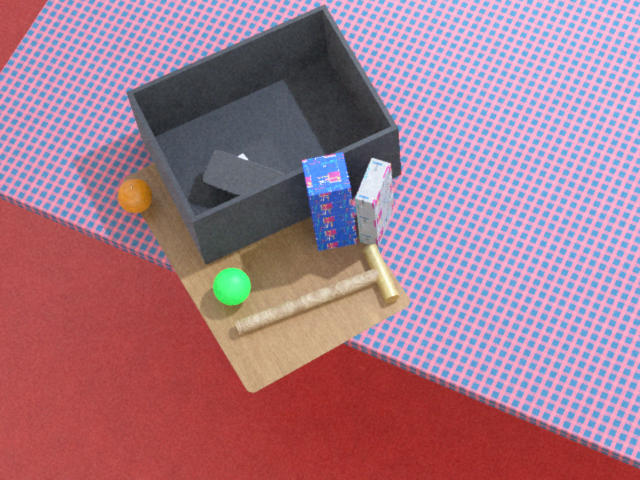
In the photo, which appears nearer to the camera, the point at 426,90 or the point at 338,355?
the point at 426,90

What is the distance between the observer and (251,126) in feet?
10.513

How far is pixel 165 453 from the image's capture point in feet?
12.332

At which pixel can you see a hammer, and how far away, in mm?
(328,293), 3012 mm

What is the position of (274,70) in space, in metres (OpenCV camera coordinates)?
(-0.086, -0.321, 3.207)

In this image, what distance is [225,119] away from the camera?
126.59 inches

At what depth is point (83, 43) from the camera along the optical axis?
332.2cm

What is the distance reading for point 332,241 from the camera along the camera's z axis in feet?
10.019

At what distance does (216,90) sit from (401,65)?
36.1 centimetres

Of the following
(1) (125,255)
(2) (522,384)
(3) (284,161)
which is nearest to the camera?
(2) (522,384)

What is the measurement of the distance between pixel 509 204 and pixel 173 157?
2.085 feet

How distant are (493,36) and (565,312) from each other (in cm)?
59.4

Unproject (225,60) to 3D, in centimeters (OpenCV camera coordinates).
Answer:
(-17.3, -32.9, 310.5)

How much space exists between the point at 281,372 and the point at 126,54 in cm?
74.6

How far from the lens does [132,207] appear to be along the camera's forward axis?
310.1cm

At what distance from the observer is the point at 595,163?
311.8 centimetres

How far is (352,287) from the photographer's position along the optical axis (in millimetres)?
3018

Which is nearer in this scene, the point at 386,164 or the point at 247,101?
the point at 386,164
